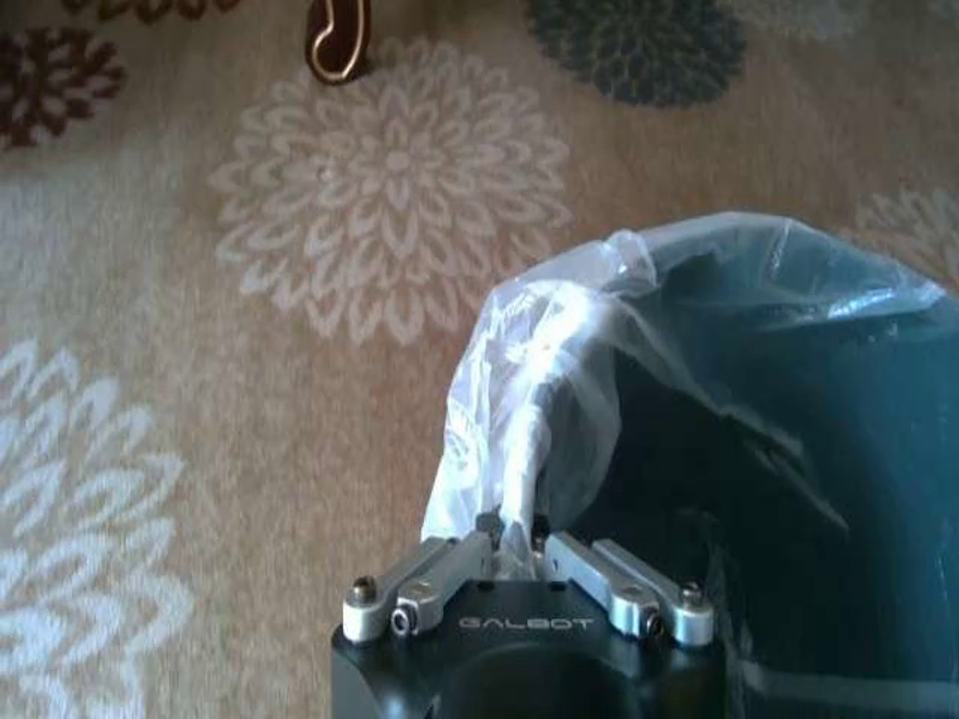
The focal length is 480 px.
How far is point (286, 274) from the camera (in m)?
0.537
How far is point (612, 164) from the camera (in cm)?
65.1
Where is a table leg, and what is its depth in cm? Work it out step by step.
Location: (337, 36)
Opposite edges: (306, 42), (367, 42)
Size in pixels = 367 - 306 = 61 px
Real size ≈ 8.3 cm
Distance from the camera = focal length × real size / size in pixels = 480 × 8.3 / 61 = 65.3 cm
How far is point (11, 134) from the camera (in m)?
0.608
